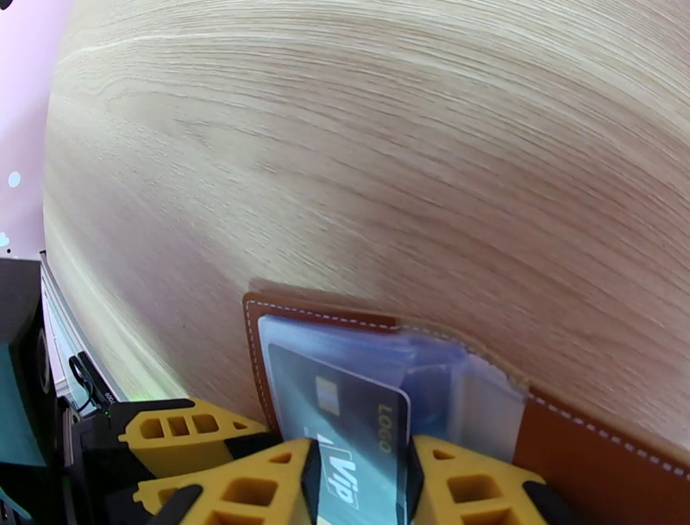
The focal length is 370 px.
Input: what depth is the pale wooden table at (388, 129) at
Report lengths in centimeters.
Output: 8.6 centimeters
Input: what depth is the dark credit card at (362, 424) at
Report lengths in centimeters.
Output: 9.5 centimeters
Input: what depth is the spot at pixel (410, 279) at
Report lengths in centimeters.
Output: 9.4 centimeters
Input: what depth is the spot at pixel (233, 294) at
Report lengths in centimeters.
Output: 13.1 centimeters
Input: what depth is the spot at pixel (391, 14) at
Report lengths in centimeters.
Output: 7.6 centimeters
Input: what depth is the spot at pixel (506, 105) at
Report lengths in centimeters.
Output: 7.0 centimeters
